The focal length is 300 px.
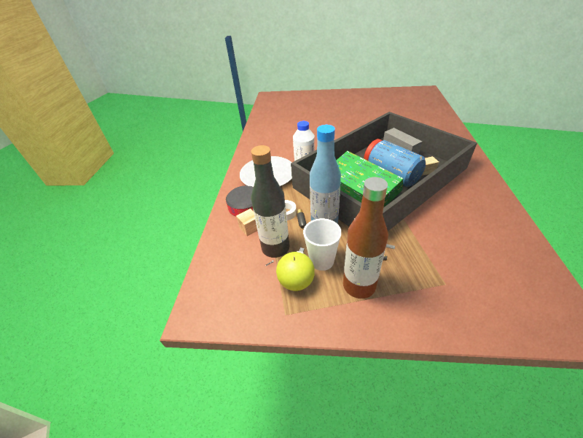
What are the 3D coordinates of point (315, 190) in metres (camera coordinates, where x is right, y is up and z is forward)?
(0.047, 0.055, 0.568)

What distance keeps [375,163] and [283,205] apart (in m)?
0.327

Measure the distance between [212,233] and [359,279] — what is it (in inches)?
13.70

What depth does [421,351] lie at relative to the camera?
1.499ft

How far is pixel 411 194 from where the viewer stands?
0.619 m

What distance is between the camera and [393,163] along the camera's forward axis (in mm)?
708

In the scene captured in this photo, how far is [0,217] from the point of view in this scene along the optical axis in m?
2.140

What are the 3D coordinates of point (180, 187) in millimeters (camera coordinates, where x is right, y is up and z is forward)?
(-841, 234, 2253)

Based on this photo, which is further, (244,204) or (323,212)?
(244,204)

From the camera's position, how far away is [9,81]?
71.22 inches

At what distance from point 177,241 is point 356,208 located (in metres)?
1.511

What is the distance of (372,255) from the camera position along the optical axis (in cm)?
44.4

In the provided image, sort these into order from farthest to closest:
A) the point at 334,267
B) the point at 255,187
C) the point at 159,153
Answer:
the point at 159,153, the point at 334,267, the point at 255,187

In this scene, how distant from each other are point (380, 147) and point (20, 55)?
92.97 inches

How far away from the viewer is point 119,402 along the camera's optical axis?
1.217 meters

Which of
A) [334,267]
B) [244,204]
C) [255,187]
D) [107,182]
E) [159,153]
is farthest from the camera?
[159,153]

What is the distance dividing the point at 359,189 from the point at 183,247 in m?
1.418

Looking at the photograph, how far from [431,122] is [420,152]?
0.205 meters

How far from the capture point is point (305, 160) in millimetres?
735

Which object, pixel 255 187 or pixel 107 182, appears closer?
pixel 255 187

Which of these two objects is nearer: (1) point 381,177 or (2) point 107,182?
(1) point 381,177

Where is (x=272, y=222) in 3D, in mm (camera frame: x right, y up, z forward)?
(-34, -6, 538)

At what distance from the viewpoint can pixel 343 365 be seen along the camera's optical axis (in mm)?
1265
